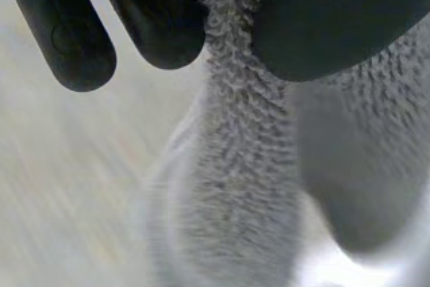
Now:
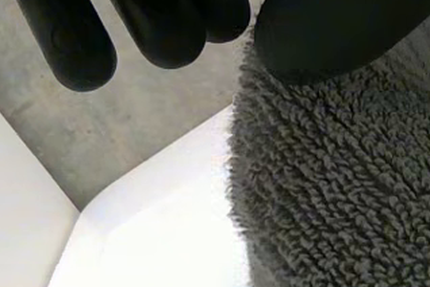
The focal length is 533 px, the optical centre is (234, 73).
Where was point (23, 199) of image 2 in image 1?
out of view
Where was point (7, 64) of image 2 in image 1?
out of view
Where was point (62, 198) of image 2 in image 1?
out of view
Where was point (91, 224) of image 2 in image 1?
out of view
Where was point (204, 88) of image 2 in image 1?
out of view
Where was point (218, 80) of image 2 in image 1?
out of view
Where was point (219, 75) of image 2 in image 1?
out of view
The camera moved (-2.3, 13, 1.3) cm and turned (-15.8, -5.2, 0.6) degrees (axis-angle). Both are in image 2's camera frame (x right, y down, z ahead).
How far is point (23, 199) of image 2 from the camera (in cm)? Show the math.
Match in image 1: out of view, so can't triangulate
Estimated depth ~ 56.4 cm
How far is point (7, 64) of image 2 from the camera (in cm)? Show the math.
Match in image 1: out of view, so can't triangulate
Estimated depth ~ 62.7 cm
